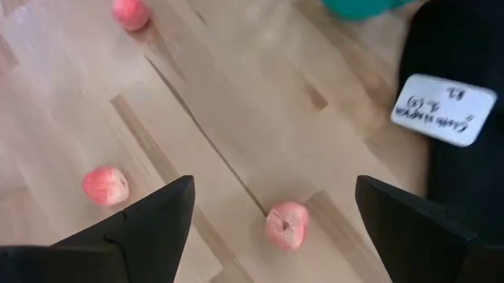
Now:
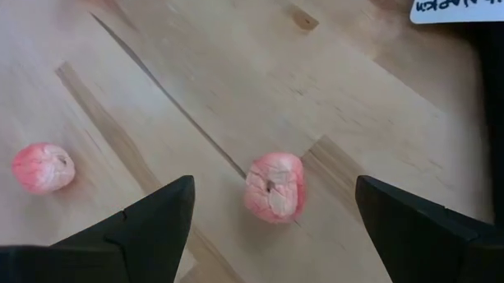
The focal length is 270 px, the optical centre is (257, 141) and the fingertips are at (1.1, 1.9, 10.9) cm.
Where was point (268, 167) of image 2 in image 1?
[285, 212]
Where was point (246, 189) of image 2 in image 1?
[267, 224]
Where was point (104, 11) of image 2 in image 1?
[156, 56]
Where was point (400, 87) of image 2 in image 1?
[378, 165]
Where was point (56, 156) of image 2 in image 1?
[119, 179]
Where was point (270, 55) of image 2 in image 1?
[290, 122]
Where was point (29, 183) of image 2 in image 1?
[98, 198]
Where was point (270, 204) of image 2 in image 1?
[285, 238]
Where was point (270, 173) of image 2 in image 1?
[287, 217]
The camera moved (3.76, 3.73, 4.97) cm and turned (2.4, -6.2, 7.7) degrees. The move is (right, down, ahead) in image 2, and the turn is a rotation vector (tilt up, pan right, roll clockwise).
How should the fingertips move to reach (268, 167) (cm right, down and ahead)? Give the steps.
In image 1: (285, 212)
Lens distortion: small
Corrected for the turn = (285, 212) rotated by (-2.4, 6.2, -7.7) degrees = (326, 219)
Disparity in x = 326 - 268 = 58 px
Pixels from centre = 326 - 257 = 69 px
Depth = (focal length · move right - pixels from centre · move ahead) / disparity = (270 · 3.76 - 69 · 4.97) / 58 = (1015.2 - 342.93) / 58 = 672.27 / 58 = 11.6 cm
Right of the camera = (x - centre x) · depth / focal length = (268 - 257) · 11.6 / 270 = 0.5 cm
Down from the camera = (y - centre y) · depth / focal length = (167 - 141) · 11.6 / 270 = 1.1 cm
From the fingertips = (right, down, depth) - fingertips = (0.5, 1.1, 11.6) - (1.1, 1.9, 10.9) = (-0.6, -0.8, 0.7) cm
Is that point where the fingertips would close? maybe
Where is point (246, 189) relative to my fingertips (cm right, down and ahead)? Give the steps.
In image 1: (267, 224)
Lens distortion: small
Corrected for the turn = (267, 224) rotated by (-2.4, 6.2, -7.7) degrees = (309, 233)
Disparity in x = 309 - 246 = 63 px
Pixels from centre = 309 - 257 = 52 px
Depth = (focal length · move right - pixels from centre · move ahead) / disparity = (270 · 3.76 - 52 · 4.97) / 63 = (1015.2 - 258.44) / 63 = 756.76 / 63 = 12.0 cm
Right of the camera = (x - centre x) · depth / focal length = (246 - 257) · 12.0 / 270 = -0.5 cm
Down from the camera = (y - centre y) · depth / focal length = (189 - 141) · 12.0 / 270 = 2.1 cm
From the fingertips = (right, down, depth) - fingertips = (-0.5, 2.1, 12.0) - (1.1, 1.9, 10.9) = (-1.6, 0.2, 1.1) cm
Is that point where the fingertips would close? maybe
